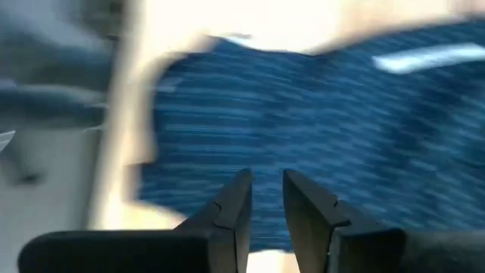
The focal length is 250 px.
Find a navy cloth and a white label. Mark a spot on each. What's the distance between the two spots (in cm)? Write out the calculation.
Navy cloth: at (377, 130), depth ≈ 21.9 cm
White label: at (414, 60), depth ≈ 22.0 cm
Difference in the image plane ≈ 7.2 cm
Depth difference = 22.0 − 21.9 = 0.1 cm
Total distance = √(difference in the image plane² + depth difference²) = √(7.2² + 0.1²) = 7.2 cm
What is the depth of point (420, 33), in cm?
22.2
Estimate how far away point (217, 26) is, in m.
0.25
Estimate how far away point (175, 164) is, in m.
0.24
